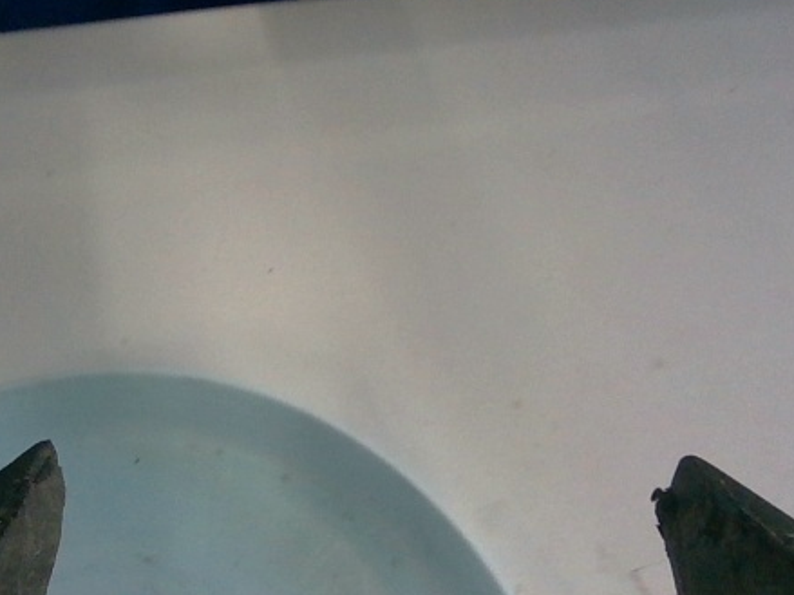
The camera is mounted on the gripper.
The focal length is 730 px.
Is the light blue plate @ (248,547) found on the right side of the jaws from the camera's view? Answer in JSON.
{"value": false}
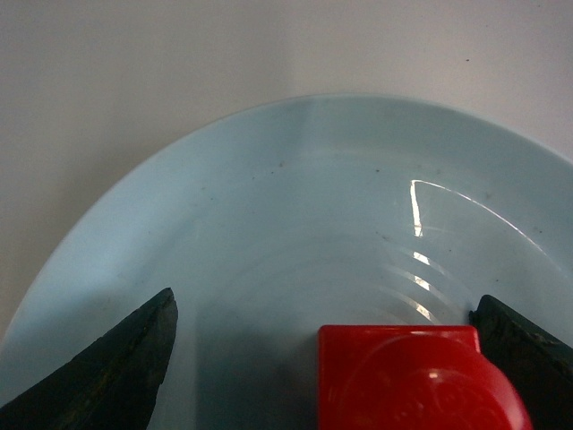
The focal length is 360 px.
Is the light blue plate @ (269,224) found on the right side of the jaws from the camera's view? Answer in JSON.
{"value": false}
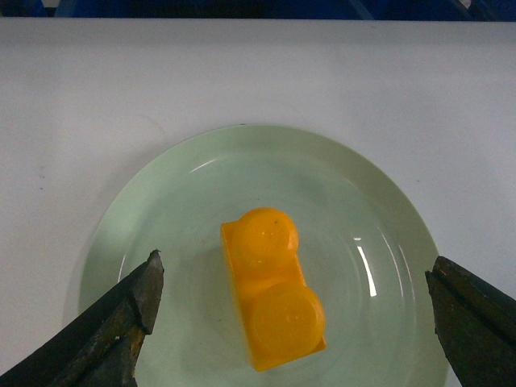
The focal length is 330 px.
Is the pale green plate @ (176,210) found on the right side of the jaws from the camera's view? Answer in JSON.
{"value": false}
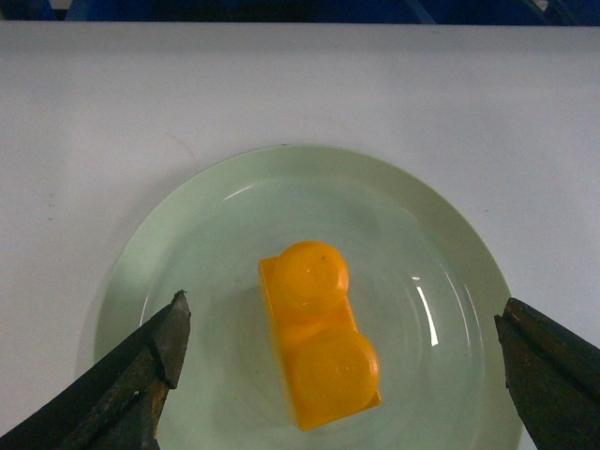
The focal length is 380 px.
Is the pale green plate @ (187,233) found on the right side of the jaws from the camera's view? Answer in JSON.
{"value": false}
